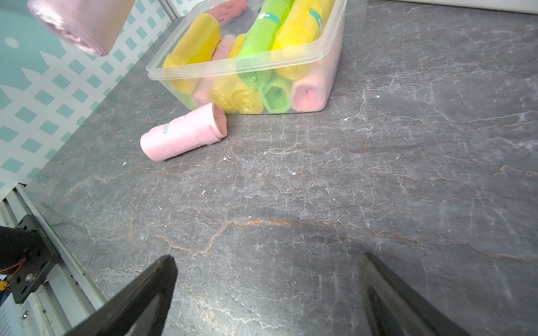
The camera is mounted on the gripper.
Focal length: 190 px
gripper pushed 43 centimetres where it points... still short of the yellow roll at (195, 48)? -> No
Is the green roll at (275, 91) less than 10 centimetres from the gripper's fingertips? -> No
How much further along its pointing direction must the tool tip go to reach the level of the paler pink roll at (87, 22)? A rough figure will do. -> 0.12 metres
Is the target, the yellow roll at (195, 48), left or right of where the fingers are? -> Left
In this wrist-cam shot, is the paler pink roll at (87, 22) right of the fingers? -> No
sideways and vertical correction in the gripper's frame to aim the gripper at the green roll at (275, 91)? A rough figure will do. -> 0.01 metres right, 0.06 metres up
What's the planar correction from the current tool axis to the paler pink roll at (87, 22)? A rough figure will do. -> 0.14 metres left, 0.11 metres up
